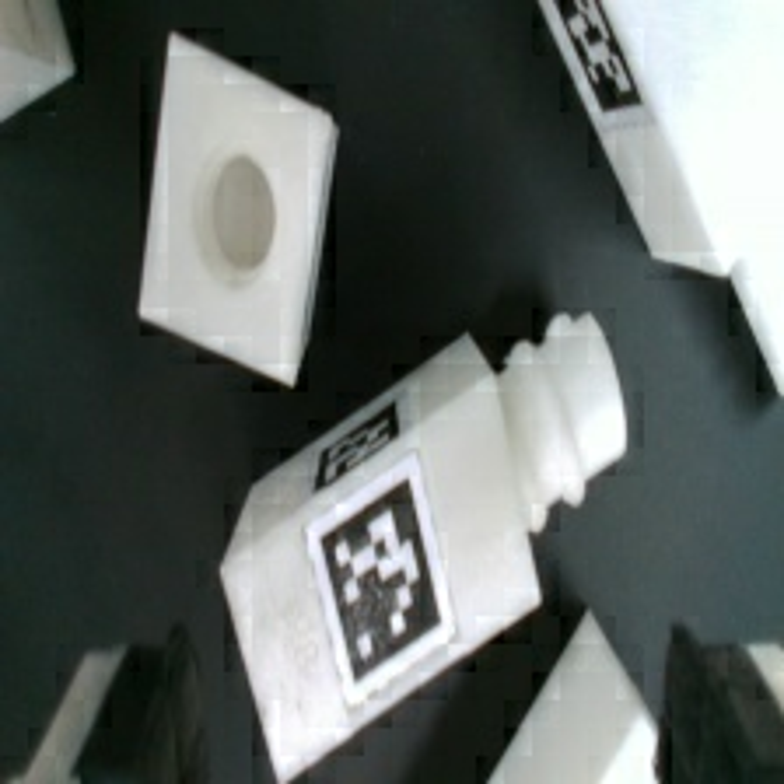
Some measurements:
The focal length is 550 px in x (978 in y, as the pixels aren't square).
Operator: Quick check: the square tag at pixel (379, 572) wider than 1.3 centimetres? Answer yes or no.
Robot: yes
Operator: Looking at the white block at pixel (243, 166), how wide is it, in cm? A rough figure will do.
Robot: Somewhere near 3 centimetres.
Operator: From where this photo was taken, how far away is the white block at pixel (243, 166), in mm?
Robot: Looks like 114 millimetres.
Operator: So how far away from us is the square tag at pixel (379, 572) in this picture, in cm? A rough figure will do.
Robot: Close to 12 centimetres.
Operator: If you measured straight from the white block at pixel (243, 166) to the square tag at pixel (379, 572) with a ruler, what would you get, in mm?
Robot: 55 millimetres or so.
